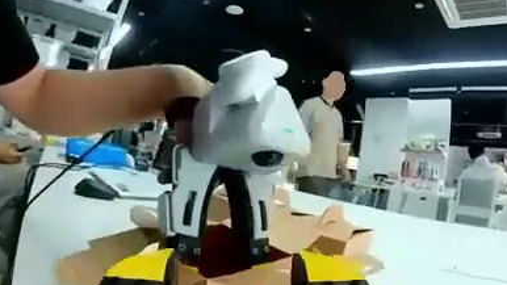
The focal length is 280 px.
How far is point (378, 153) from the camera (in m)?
4.600
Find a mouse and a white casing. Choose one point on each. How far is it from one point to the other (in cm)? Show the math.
Mouse: at (92, 188), depth ~ 55.0 cm
White casing: at (247, 116), depth ~ 17.8 cm
Gap across the image ~ 35.9 cm
Depth gap = 55.0 - 17.8 = 37.2 cm
Distance = sqrt(gap across the image**2 + depth gap**2) = sqrt(35.9**2 + 37.2**2) = 51.7 cm
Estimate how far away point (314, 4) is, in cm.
285.3
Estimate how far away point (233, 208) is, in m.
0.236
